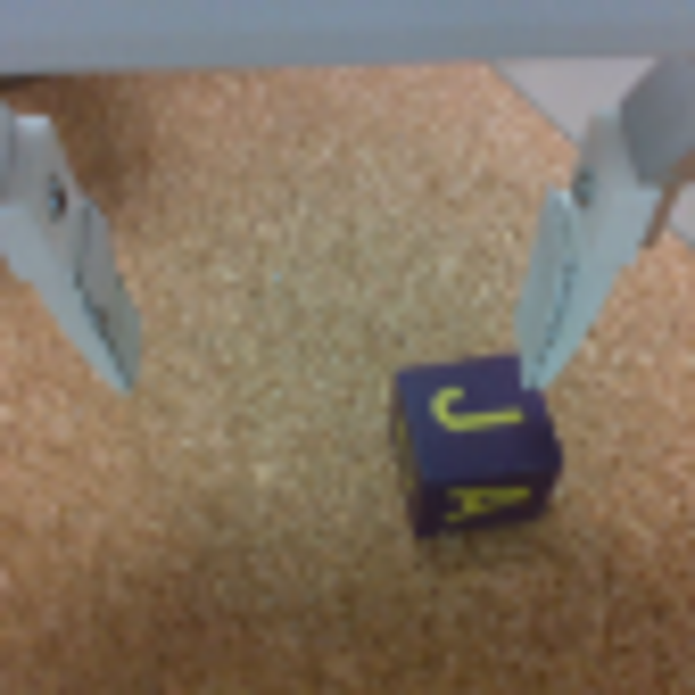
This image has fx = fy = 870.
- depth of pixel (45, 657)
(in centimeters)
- about 21.3 centimeters
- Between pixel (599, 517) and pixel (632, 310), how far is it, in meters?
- about 0.074 meters
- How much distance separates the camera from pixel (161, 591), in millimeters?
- about 223 millimeters
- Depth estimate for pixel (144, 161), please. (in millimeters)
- about 316 millimeters
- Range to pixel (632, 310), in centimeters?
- about 27.7 centimeters
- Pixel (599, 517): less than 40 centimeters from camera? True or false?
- true
